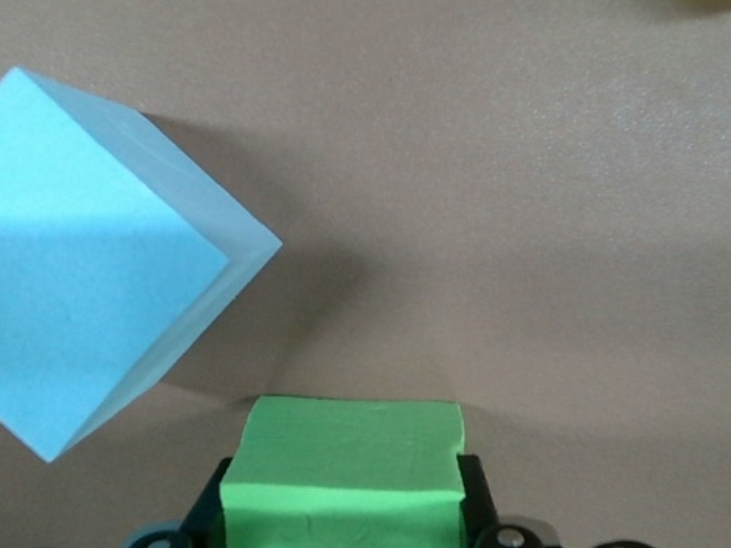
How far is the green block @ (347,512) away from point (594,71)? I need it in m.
0.139 m
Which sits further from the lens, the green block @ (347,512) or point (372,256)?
point (372,256)
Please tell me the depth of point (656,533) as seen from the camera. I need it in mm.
190 mm
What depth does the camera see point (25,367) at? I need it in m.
0.128 m
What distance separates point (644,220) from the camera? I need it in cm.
17.8 cm
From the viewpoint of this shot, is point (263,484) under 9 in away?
yes
